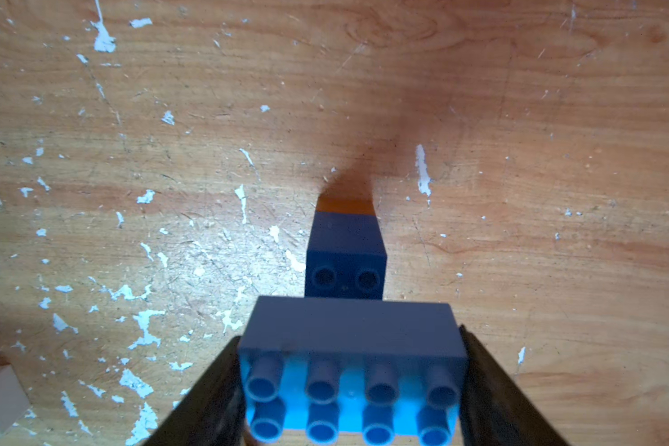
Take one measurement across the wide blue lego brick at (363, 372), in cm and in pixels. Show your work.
Actual size ≈ 5.9 cm
Edges: (240, 367), (463, 377)
Size in pixels = sqrt((463 - 240)^2 + (377 - 367)^2) = 223 px
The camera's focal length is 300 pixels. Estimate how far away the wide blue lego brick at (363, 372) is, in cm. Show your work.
Distance from the camera = focal length * actual size / size in pixels = 300 * 5.9 / 223 = 7.9 cm
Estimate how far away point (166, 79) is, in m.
0.15
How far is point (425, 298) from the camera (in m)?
0.19
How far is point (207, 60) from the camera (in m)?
0.15
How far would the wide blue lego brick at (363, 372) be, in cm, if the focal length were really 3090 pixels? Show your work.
Distance from the camera = focal length * actual size / size in pixels = 3090 * 5.9 / 223 = 81.8 cm
